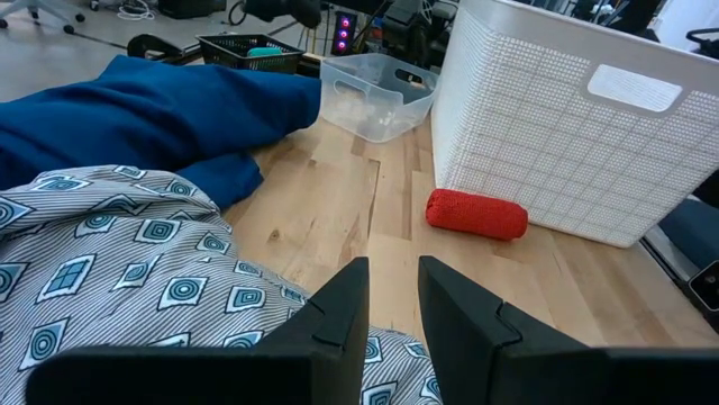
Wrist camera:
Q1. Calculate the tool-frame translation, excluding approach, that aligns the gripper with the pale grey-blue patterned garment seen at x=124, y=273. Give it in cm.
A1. left: 11.8, down: 2.9

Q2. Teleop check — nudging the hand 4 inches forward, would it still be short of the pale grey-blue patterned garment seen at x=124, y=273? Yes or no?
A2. No

